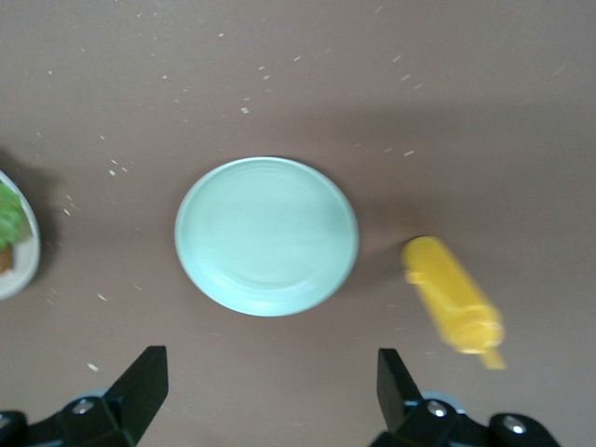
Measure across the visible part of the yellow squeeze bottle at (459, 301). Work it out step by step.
Physical size ~ 5.1 cm
Edge pixels: (435, 321), (478, 287)
Size in pixels = sqrt((478 - 435)**2 + (321 - 287)**2) = 55 px
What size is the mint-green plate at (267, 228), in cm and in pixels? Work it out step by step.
Physical size ~ 20.2 cm
Edge pixels: (175, 237), (358, 237)
Size in pixels = 358 - 175 = 183 px
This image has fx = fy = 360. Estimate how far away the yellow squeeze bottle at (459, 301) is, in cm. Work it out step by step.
Depth = focal length * physical size / size in pixels = 360 * 5.1 / 55 = 33.4 cm
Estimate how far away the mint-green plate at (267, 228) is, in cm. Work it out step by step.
Depth = focal length * physical size / size in pixels = 360 * 20.2 / 183 = 39.7 cm
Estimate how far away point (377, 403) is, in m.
0.557
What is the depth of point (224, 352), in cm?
50.6
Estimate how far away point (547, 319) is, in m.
0.491
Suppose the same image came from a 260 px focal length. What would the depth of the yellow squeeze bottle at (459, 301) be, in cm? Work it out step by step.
Depth = focal length * physical size / size in pixels = 260 * 5.1 / 55 = 24.1 cm
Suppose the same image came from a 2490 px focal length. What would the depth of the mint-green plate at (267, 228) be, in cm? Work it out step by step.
Depth = focal length * physical size / size in pixels = 2490 * 20.2 / 183 = 274.9 cm
